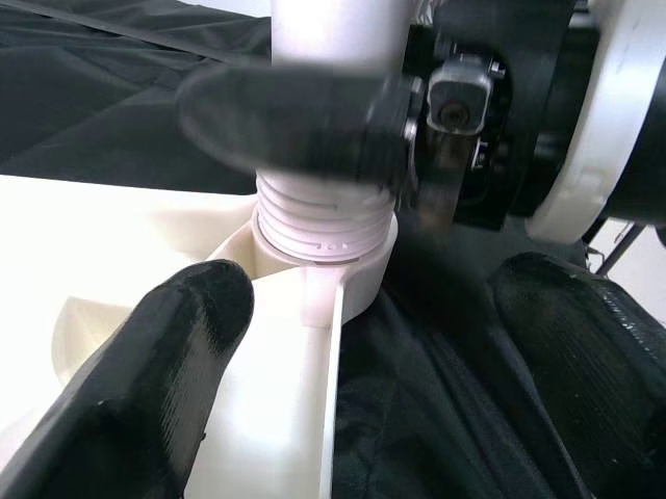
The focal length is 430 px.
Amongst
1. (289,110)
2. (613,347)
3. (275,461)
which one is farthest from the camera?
(275,461)

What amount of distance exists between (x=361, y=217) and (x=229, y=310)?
73 millimetres

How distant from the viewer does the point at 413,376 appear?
0.181 metres

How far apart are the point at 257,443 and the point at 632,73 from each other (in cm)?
14.9

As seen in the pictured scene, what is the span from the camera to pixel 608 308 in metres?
0.067

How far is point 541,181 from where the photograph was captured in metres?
0.090

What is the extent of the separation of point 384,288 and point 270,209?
0.281ft

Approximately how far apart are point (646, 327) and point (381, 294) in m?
0.151

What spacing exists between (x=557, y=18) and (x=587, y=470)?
0.080 m

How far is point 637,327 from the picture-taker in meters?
0.063

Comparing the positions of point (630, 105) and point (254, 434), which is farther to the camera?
point (254, 434)

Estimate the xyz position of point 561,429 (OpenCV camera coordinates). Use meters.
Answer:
(0.039, 0.032, 0.073)

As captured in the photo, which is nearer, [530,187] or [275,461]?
[530,187]

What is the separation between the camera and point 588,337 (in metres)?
0.068

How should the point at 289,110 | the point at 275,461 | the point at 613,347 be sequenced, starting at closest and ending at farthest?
the point at 613,347 → the point at 289,110 → the point at 275,461

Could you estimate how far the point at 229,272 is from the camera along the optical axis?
0.299 ft

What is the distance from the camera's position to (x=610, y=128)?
0.078m

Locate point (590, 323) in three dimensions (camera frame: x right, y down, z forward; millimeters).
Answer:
(42, 12, 68)

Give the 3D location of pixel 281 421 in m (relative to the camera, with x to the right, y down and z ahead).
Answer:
(-0.021, 0.063, 0.153)

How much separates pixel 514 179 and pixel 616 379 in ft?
0.147

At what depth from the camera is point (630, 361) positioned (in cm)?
6.0

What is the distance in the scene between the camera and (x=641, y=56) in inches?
2.92

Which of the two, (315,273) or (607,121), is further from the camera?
(315,273)
